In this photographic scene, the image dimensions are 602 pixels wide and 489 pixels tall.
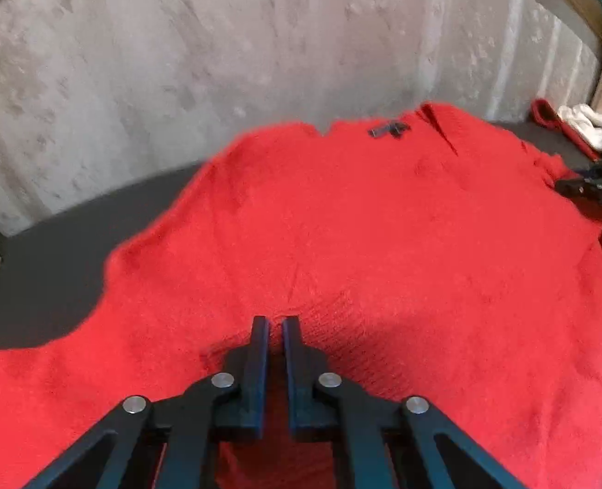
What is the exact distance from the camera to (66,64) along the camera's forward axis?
16.5cm

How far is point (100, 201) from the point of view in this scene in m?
0.226

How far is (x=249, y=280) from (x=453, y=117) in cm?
25.7

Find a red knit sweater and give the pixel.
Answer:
(373, 226)

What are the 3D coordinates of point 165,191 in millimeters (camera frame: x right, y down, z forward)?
(-121, -48, 230)

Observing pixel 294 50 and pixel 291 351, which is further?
pixel 294 50

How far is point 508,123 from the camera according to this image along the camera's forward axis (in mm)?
337

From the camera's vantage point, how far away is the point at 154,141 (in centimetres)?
27.8

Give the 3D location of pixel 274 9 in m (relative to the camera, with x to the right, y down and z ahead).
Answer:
(-0.020, -0.224, 0.201)

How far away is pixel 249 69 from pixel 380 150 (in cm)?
15.9

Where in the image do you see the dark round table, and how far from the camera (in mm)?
(50, 258), 185 mm

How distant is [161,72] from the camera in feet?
0.720

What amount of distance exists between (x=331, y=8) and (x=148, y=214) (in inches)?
10.48

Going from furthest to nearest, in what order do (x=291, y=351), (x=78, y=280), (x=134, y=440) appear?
(x=78, y=280)
(x=291, y=351)
(x=134, y=440)

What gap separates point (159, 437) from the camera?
5.8 centimetres

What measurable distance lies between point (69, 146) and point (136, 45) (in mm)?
149

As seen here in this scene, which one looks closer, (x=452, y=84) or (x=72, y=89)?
(x=72, y=89)

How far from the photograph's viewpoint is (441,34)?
242 millimetres

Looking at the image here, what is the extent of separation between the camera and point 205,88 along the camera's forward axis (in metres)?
0.249
